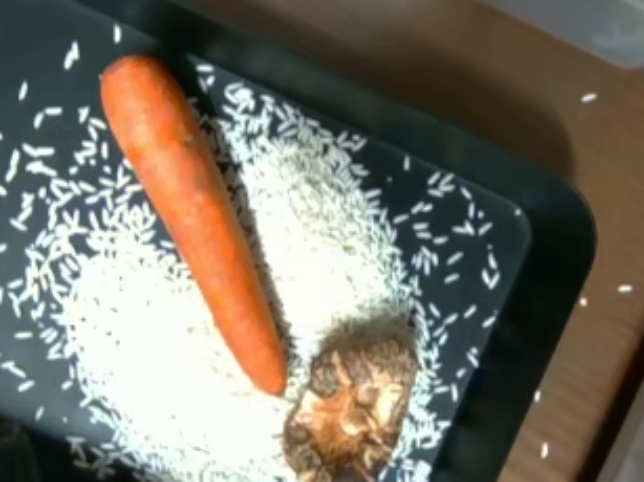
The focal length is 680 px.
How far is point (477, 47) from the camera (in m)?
0.280
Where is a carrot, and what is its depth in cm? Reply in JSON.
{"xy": [147, 110], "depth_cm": 23.8}
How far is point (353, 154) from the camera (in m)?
0.273
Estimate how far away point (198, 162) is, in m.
0.245
